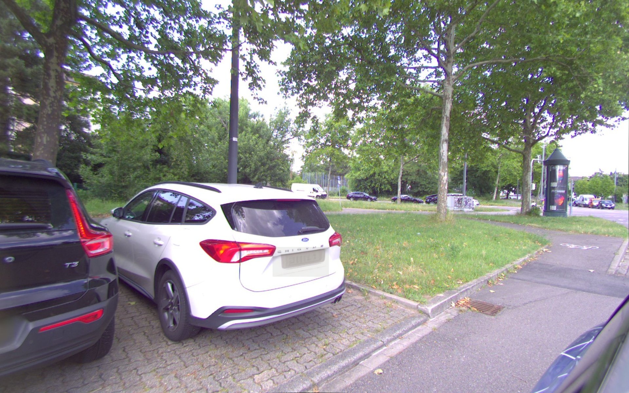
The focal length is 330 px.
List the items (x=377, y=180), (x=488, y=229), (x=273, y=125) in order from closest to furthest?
(x=488, y=229) → (x=273, y=125) → (x=377, y=180)

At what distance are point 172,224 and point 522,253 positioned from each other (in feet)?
25.3

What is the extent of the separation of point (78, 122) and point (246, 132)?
38.2 ft

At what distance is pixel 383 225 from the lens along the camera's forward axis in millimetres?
11170

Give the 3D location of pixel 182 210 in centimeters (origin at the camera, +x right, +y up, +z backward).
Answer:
(-135, -18, -345)

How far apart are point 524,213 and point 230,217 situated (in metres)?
22.6

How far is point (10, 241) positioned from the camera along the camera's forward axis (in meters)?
1.89

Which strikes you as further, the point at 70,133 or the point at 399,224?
the point at 70,133

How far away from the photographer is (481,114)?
75.0 feet

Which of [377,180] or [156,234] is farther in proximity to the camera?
[377,180]

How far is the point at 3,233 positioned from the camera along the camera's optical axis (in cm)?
185

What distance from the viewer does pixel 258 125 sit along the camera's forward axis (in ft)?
90.8

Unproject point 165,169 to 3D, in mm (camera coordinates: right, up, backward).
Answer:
(-8909, 1399, -20050)

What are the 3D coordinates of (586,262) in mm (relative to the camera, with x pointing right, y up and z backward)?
(6272, -1514, -7374)

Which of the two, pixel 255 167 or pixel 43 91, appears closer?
pixel 43 91

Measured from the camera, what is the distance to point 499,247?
7.94 meters

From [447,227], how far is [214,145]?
2090 cm

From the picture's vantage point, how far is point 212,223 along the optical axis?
9.85 feet

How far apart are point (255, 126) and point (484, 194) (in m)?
56.1

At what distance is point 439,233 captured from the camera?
964 cm

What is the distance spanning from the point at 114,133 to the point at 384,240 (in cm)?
1458

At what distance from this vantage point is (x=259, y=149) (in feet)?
82.2

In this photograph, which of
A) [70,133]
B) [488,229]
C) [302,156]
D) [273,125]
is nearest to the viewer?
[488,229]
